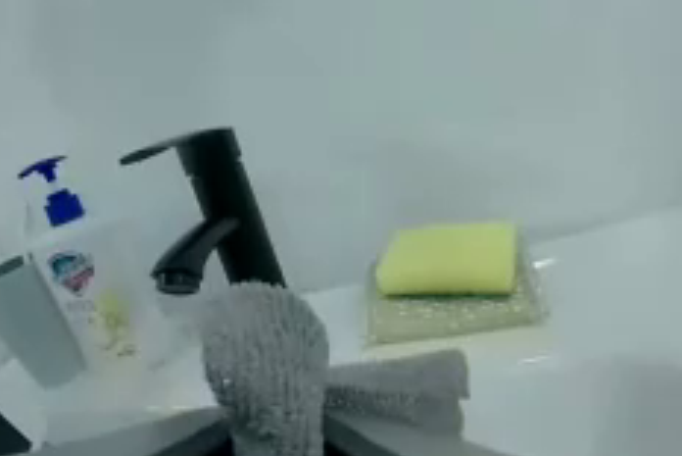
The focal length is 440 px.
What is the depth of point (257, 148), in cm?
40.0
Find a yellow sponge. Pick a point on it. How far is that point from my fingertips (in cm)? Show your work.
Where the fingertips would meet: pixel (255, 386), depth ≈ 10.7 cm
Yellow sponge: pixel (448, 257), depth ≈ 29.9 cm
Forward = object depth - fingertip depth = 29.9 - 10.7 = 19.2 cm
Right of the fingertips ≈ 12.3 cm
Down from the fingertips ≈ 0.3 cm
Straight-line distance = √(forward² + right² + down²) = √(19.2² + 12.3² + 0.3²) = 22.8 cm
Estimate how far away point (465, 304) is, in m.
0.282
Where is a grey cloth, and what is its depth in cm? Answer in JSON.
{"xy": [277, 336], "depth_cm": 9.3}
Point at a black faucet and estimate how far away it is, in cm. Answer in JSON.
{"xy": [233, 230], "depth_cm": 30.3}
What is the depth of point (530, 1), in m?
0.306
